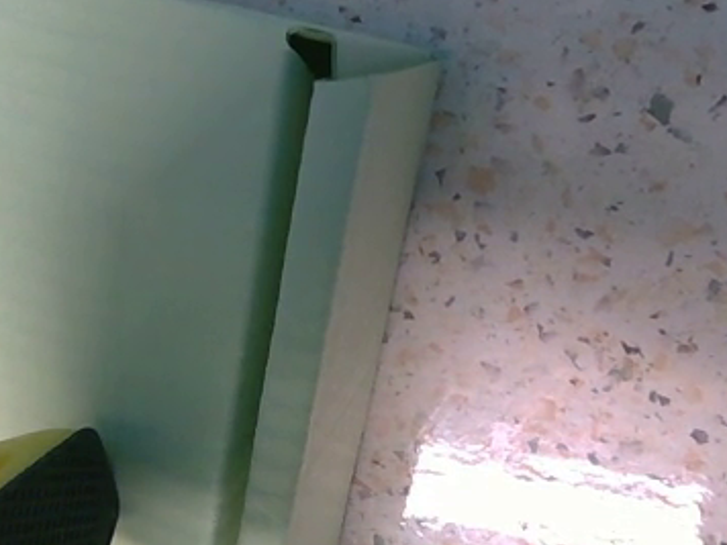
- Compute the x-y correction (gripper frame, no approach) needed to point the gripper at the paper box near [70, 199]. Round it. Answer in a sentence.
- Move 0.04 m left and 0.03 m up.
